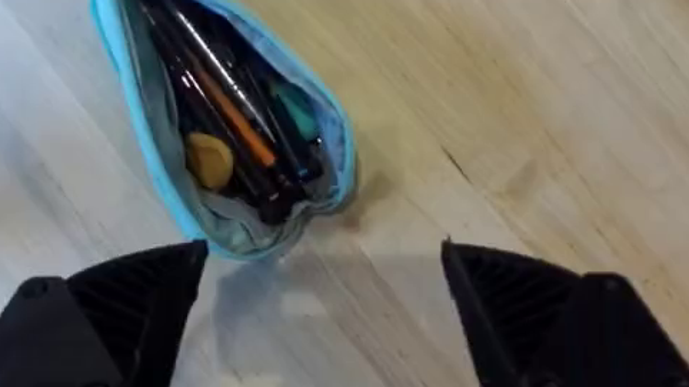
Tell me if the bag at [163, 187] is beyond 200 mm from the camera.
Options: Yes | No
Yes
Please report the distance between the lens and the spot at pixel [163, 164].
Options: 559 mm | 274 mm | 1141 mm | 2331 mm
274 mm
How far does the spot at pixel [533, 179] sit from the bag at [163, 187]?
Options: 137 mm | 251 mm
251 mm
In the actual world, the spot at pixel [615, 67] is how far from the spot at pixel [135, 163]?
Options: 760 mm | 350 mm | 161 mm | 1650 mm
350 mm
